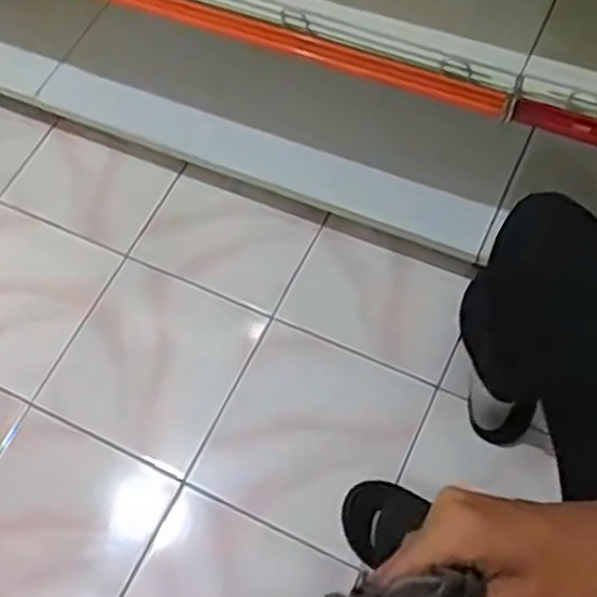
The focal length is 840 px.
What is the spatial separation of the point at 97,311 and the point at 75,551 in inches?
15.24

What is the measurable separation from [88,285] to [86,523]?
1.317 ft

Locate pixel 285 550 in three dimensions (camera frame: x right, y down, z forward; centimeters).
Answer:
(-1.9, 35.5, 122.2)

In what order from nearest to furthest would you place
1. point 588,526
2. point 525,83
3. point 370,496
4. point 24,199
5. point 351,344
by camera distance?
point 588,526 → point 525,83 → point 370,496 → point 351,344 → point 24,199

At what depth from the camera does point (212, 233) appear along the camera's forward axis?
1449mm

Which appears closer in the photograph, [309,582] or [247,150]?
[309,582]

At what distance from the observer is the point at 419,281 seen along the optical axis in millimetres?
1366

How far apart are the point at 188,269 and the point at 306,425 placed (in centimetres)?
34.0

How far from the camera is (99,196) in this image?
1504 millimetres

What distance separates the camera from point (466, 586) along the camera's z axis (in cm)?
40.1

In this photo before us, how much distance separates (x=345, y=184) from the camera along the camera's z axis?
52.90 inches

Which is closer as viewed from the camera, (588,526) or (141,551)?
(588,526)

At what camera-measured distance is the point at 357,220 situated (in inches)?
52.41

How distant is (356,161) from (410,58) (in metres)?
0.338

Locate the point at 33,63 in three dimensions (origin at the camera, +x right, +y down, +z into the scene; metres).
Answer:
(-0.478, -0.427, 1.500)

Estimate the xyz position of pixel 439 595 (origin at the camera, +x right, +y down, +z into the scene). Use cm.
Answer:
(6.5, 13.6, 39.5)

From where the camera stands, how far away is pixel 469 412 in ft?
4.038

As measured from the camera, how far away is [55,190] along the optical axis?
1.513 meters

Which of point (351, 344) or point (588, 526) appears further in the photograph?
point (351, 344)

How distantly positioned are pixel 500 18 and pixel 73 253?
0.818 m

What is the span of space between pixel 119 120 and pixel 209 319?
1.273ft

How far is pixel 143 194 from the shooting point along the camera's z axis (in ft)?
4.880

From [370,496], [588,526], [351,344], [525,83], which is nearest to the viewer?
[588,526]
